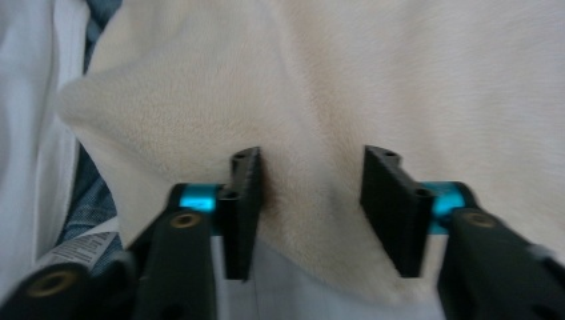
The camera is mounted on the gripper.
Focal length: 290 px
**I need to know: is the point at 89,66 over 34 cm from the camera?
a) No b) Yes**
a) No

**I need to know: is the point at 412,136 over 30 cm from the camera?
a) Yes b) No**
b) No

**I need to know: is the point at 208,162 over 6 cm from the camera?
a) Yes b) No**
a) Yes

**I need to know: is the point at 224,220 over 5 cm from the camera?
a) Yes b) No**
a) Yes

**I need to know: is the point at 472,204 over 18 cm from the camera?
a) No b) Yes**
a) No

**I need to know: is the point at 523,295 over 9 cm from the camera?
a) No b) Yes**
a) No

